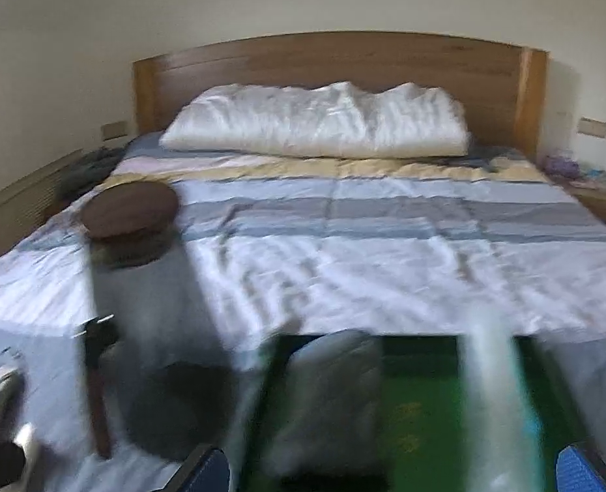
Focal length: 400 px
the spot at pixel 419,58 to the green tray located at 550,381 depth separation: 120.4 centimeters
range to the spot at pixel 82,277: 73.3 centimeters
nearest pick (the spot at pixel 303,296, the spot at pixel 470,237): The spot at pixel 303,296
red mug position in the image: Can't see any red mug
